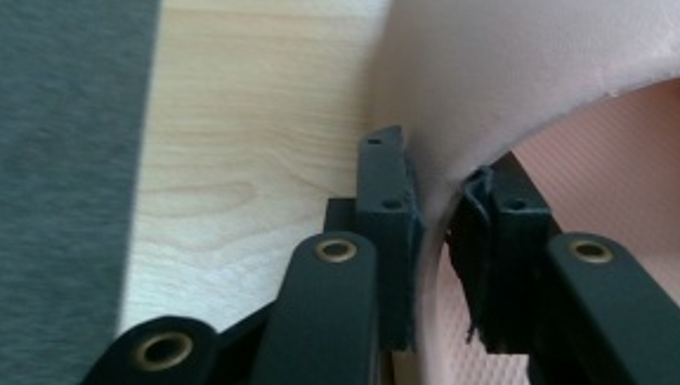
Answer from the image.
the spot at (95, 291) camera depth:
72.6 cm
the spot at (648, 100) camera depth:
16.6 cm
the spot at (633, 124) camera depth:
16.5 cm
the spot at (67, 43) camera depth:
86.8 cm
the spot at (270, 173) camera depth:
14.7 cm
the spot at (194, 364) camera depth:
5.9 cm
